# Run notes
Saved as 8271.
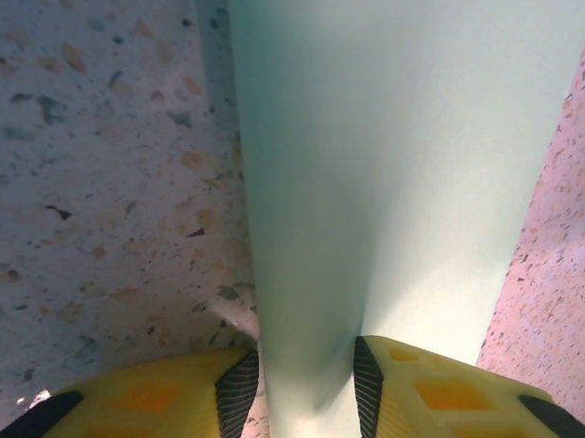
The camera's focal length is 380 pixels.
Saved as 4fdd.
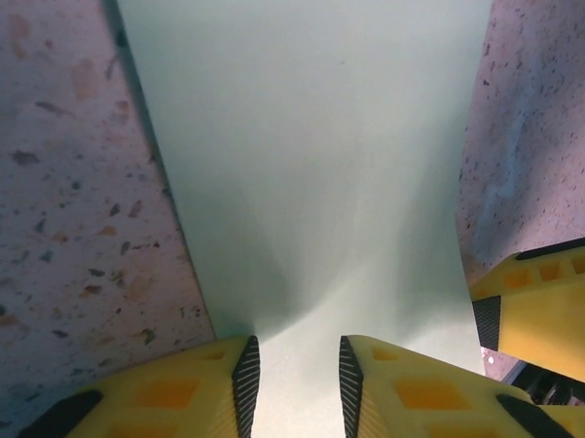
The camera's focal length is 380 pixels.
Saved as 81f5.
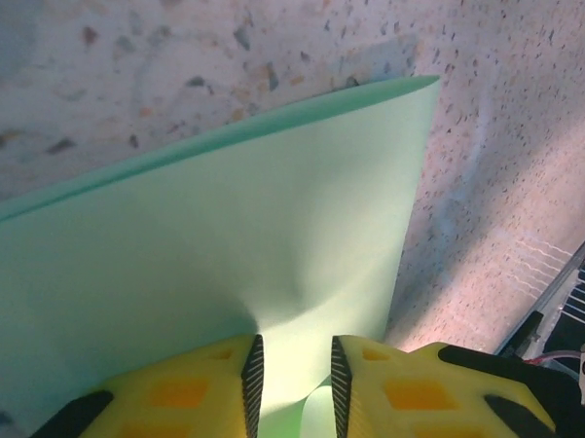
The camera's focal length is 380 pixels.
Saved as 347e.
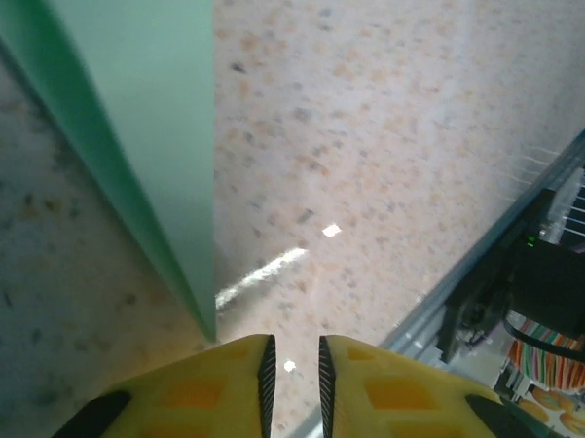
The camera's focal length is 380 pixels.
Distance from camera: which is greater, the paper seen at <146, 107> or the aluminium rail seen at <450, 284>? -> the aluminium rail
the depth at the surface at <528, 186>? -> ~30.1 cm
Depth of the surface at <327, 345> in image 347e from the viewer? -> ~8.3 cm
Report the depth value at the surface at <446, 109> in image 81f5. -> ~11.0 cm
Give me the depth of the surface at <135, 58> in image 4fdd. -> ~5.5 cm
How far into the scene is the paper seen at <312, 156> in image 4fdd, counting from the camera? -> ~8.3 cm
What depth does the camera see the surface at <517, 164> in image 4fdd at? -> ~15.6 cm
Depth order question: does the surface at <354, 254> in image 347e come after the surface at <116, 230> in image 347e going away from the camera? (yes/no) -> yes
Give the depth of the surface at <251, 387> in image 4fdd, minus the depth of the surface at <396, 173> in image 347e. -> -4.3 cm
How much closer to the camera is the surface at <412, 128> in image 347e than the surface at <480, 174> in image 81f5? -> 2.0 cm
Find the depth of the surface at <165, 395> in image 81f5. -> ~6.4 cm
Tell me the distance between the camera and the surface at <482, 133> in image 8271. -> ~8.7 cm
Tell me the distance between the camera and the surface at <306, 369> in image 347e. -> ~13.9 cm
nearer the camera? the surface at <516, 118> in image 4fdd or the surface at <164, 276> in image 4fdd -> the surface at <164, 276> in image 4fdd
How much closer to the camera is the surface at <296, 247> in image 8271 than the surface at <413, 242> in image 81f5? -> 5.6 cm
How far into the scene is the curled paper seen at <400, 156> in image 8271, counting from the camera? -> ~7.8 cm
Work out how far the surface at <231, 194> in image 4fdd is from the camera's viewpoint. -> ~7.4 cm
